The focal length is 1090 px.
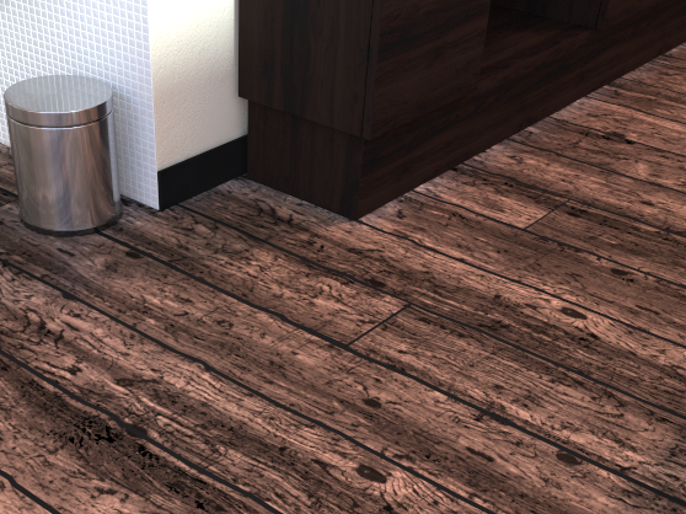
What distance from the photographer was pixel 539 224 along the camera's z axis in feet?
7.99

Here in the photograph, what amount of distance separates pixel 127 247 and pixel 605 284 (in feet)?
3.19

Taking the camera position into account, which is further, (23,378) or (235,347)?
(235,347)

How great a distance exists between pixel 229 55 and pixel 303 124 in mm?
220

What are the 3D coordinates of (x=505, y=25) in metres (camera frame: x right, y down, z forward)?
(0.43, -0.61, 3.00)

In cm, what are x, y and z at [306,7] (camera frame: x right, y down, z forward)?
(-7, -50, 223)

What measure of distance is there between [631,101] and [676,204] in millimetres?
653

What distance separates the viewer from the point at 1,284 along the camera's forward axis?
6.84 ft

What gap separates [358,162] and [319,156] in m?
0.11

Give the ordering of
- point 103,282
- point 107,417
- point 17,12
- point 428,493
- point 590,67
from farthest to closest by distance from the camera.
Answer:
point 590,67 → point 17,12 → point 103,282 → point 107,417 → point 428,493

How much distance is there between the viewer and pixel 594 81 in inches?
124

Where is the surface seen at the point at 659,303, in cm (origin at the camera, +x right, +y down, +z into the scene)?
(62, 9, 216)

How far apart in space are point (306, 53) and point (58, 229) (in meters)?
0.63

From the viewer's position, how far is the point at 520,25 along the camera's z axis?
9.85 ft

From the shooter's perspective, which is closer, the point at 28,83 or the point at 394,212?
the point at 28,83

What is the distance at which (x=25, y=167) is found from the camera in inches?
86.7

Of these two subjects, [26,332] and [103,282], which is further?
[103,282]

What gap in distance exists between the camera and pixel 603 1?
2.96 meters

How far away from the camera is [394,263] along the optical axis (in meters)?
2.24

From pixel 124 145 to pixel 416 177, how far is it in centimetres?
67

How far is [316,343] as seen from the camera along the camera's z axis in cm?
197

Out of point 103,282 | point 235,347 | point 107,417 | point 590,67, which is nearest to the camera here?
point 107,417

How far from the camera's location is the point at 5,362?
73.3 inches
